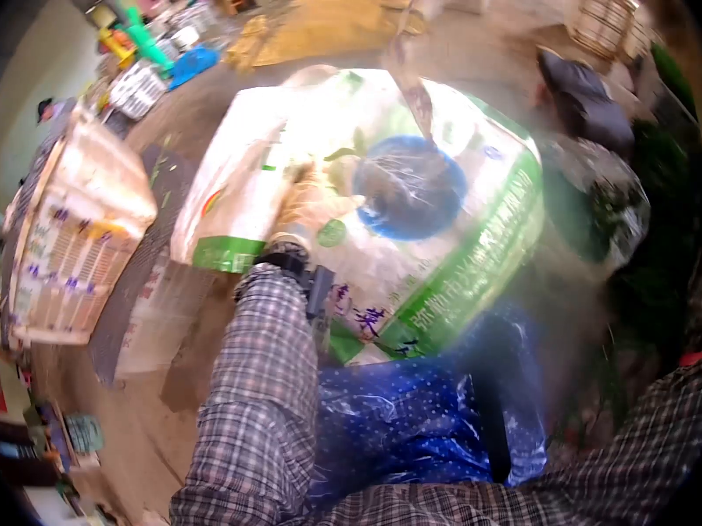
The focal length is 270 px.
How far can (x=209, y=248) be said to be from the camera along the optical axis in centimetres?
38.2

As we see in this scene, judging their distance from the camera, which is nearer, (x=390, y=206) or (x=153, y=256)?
(x=390, y=206)

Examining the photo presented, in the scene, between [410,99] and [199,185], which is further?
[199,185]

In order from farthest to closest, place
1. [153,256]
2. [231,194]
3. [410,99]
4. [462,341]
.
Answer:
1. [153,256]
2. [231,194]
3. [462,341]
4. [410,99]

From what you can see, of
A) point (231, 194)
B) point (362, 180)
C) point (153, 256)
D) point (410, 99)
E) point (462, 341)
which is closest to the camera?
point (410, 99)

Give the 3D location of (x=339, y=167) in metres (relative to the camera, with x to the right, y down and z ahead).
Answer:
(-0.021, -0.168, 0.451)

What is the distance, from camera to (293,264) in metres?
0.314

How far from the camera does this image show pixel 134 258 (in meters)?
0.540

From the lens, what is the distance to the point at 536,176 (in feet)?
1.249

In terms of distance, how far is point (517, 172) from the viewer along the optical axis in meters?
0.374

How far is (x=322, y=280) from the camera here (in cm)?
36.1

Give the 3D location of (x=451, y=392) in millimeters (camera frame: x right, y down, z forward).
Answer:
(139, 181, 323)

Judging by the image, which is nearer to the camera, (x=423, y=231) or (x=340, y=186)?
(x=423, y=231)

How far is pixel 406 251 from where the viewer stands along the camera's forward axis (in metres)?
0.378

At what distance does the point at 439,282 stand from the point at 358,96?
0.355m

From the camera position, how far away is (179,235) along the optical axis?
1.651ft

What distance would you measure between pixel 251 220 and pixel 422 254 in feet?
0.811

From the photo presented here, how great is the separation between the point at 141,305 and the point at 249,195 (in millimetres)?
574

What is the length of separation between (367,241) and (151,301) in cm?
68.2

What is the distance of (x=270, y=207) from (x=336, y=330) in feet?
0.677

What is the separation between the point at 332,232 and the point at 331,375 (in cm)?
21.4

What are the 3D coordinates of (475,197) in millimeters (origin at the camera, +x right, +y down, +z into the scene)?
(188, -97, 365)

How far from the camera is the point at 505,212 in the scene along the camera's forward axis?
364 mm
